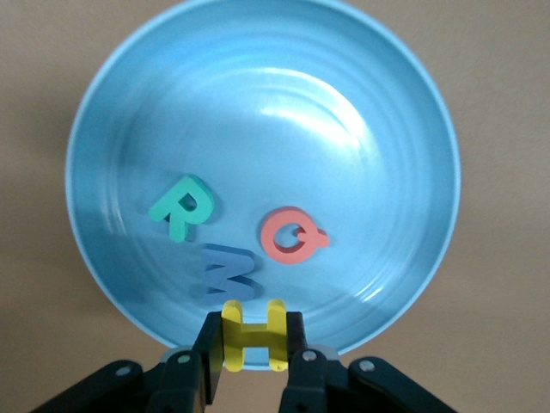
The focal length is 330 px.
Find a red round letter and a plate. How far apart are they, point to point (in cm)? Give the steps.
Red round letter: pixel (290, 235), depth ≈ 19.0 cm
Plate: pixel (284, 113), depth ≈ 17.5 cm
Difference across the image ≈ 6.6 cm
Depth difference = 19.0 - 17.5 = 1.5 cm
Total distance = sqrt(difference across the image^2 + depth difference^2) = sqrt(6.6^2 + 1.5^2) = 6.8 cm
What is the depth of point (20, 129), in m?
0.174
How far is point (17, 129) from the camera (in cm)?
17.4
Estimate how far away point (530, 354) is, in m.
0.228
